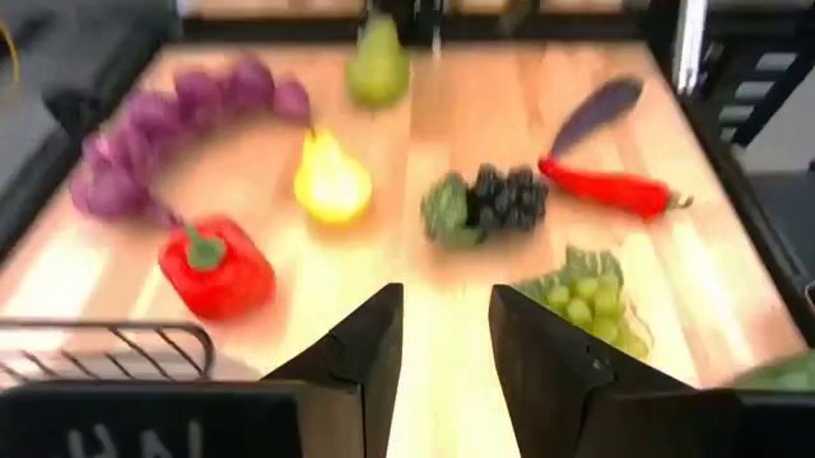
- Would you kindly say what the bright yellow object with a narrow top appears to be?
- It appears to be a yellow pear.
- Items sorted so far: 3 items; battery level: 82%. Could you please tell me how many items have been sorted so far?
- So far, 3 items have been sorted.
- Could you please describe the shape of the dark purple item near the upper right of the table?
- Long and slightly curved
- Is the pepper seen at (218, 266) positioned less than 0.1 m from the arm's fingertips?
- Nope.
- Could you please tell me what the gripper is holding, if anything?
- The gripper is not holding anything; its jaws are open and empty.
